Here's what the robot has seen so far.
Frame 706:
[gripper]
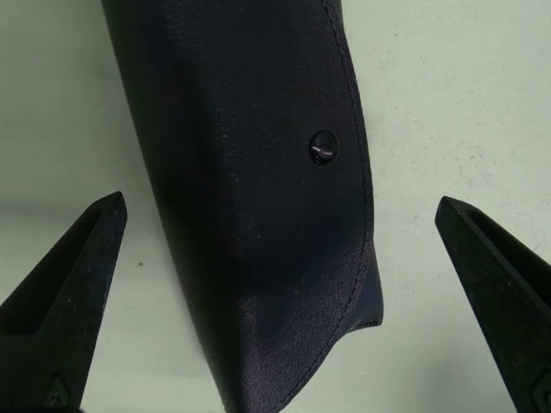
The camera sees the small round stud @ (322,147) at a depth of 12.2 cm.
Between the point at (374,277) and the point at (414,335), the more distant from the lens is the point at (414,335).
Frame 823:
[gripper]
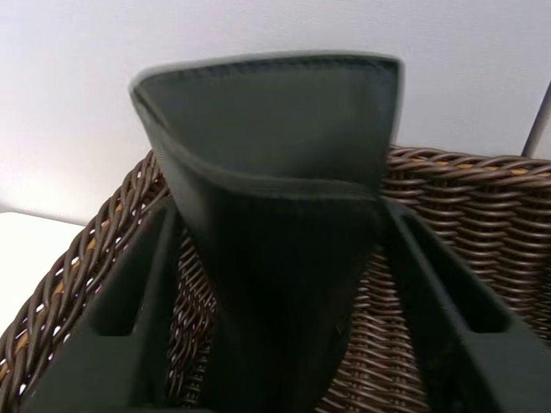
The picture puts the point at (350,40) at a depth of 18.3 cm.
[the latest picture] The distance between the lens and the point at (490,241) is 20.7 cm.
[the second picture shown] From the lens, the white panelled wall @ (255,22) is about 18.9 cm away.
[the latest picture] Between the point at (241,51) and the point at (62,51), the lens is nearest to the point at (241,51).
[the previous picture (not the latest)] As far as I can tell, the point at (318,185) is 12.4 cm from the camera.
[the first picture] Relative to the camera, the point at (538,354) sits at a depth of 8.1 cm.
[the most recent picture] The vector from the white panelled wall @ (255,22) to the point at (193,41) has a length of 3.4 cm.
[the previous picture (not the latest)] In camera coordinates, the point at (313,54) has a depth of 11.6 cm.
